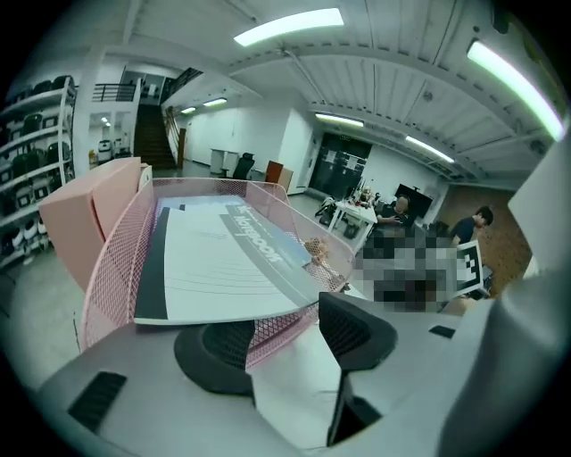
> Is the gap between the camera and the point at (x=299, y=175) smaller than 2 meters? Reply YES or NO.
NO
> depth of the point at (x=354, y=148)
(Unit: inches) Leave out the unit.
158.5
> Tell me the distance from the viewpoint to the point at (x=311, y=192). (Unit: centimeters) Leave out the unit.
514.2
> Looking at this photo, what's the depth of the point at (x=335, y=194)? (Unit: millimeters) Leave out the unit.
4846
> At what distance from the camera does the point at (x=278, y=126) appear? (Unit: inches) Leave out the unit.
109.0
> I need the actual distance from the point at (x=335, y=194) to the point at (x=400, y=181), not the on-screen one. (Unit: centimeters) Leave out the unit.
236.2
